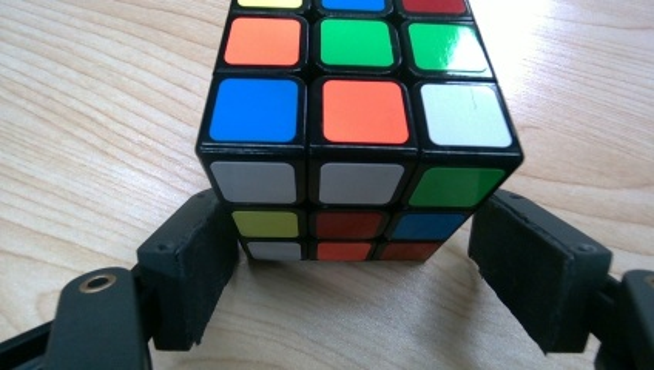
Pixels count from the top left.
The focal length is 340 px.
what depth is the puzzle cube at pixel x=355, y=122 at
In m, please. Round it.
Roughly 0.05 m from the viewpoint.
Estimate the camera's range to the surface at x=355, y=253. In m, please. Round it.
Approximately 0.09 m.
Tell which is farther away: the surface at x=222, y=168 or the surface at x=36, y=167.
The surface at x=36, y=167 is further.
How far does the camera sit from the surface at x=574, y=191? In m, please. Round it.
The depth is 0.12 m.
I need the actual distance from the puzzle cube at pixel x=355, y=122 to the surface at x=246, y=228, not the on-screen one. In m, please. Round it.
Best guess: 0.04 m.
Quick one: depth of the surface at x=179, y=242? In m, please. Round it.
0.06 m, roughly.
